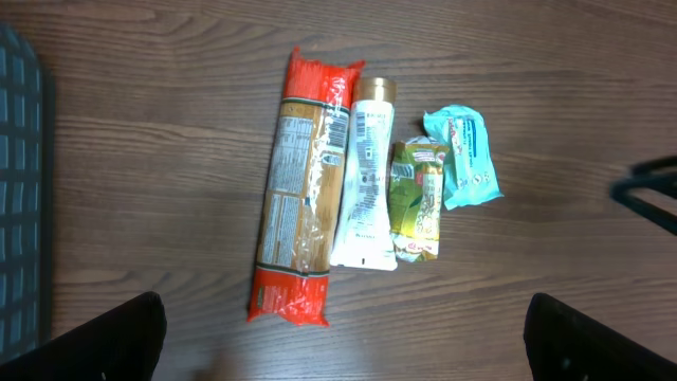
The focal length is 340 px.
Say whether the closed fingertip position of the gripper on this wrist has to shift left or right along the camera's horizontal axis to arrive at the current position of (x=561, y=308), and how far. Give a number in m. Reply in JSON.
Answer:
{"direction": "right", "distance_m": 0.052}

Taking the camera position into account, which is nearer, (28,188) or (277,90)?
(28,188)

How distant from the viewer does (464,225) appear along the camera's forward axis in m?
0.440

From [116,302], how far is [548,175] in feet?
1.802

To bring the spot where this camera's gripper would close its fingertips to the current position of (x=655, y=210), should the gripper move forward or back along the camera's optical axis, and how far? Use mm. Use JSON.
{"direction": "forward", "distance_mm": 155}

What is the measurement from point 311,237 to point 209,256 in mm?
119

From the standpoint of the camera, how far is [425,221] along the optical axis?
0.373 meters

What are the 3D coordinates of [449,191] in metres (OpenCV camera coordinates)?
(0.128, 0.000, 0.404)

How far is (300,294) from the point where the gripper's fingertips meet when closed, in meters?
0.281

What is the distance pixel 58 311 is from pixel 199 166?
0.208 metres

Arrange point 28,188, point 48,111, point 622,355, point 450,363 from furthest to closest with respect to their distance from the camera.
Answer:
point 450,363 > point 48,111 > point 28,188 > point 622,355

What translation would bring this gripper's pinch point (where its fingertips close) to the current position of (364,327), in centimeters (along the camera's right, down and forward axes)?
(3.1, 13.2, 32.2)

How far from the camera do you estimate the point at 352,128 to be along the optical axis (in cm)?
38.0

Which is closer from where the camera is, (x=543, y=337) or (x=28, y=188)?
(x=543, y=337)

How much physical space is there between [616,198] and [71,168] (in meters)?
0.511

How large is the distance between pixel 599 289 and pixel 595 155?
0.188 metres

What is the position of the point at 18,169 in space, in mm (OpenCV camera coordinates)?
(-268, -18, 283)

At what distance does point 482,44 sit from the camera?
44.2 cm

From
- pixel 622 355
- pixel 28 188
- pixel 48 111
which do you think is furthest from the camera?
pixel 48 111

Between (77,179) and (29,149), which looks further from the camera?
(77,179)

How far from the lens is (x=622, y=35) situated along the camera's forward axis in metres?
0.480

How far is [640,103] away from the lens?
48.7 cm

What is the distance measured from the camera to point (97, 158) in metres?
0.362

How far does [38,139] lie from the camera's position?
314 millimetres

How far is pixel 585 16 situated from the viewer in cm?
46.9

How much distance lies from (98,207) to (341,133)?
270mm

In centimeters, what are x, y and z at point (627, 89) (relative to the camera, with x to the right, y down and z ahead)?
(40.9, -14.5, 48.3)
